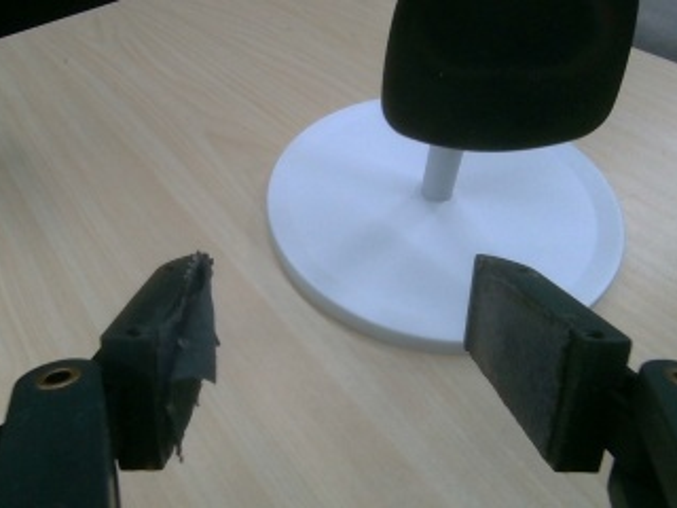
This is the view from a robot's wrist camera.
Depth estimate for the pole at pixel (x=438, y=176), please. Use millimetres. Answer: 272 mm.
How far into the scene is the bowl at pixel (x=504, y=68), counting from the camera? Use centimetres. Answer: 15.5 cm.
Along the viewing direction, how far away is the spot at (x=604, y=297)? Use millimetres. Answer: 256 mm.
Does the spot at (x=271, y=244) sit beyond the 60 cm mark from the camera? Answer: No.
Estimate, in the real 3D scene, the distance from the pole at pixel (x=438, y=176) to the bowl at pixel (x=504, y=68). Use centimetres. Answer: 11.8 cm.
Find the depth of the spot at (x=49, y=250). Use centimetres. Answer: 26.5 cm.
